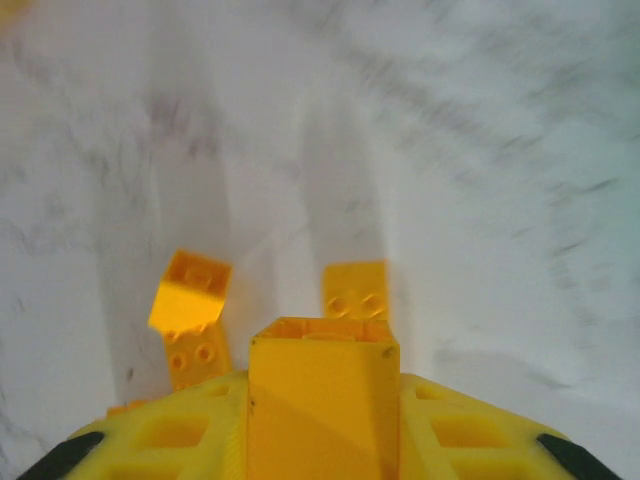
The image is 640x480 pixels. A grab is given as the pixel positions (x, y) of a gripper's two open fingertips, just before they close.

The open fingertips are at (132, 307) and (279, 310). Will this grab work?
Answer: Yes

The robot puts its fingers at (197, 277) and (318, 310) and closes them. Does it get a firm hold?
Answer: No

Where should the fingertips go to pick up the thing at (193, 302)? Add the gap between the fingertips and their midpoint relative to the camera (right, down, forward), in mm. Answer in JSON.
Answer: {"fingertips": [[183, 242], [222, 337]], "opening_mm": 57, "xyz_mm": [-63, 24, 210]}

